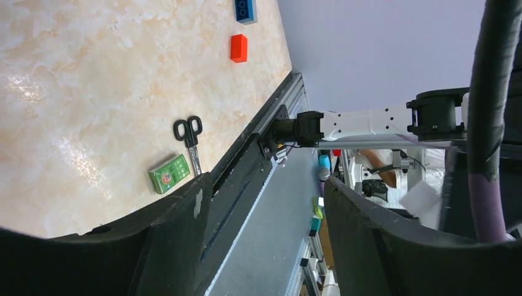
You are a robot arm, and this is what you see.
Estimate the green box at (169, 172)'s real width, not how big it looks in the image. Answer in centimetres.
~3.5 cm.
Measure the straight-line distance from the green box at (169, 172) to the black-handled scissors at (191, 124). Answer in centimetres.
~9.6 cm.
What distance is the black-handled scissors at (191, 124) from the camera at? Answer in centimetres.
~43.8 cm.
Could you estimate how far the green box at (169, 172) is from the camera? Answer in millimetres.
~377 mm.
